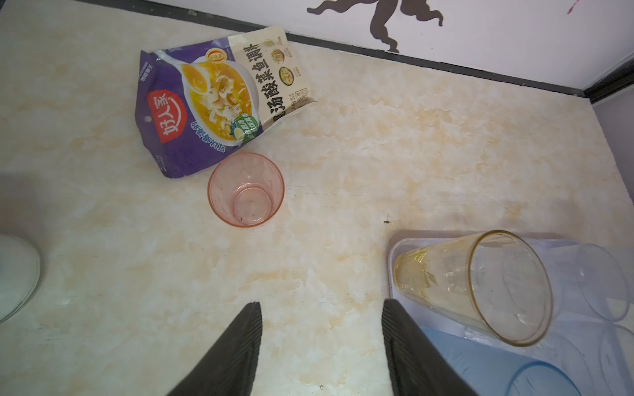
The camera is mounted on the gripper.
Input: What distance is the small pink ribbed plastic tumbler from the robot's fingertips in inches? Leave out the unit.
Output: 9.0
